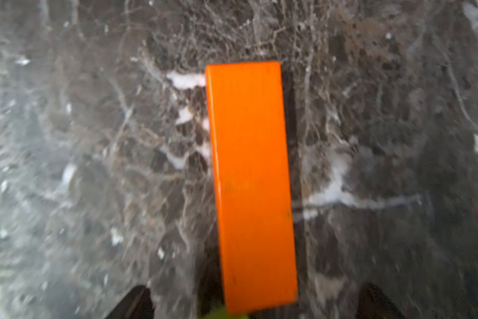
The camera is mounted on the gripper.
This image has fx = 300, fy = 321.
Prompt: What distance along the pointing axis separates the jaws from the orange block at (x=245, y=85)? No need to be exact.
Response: The orange block at (x=245, y=85) is 5 centimeters ahead.

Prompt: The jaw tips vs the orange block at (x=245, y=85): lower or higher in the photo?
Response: The jaw tips are lower in the photo.

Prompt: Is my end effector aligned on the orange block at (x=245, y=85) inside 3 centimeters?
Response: no

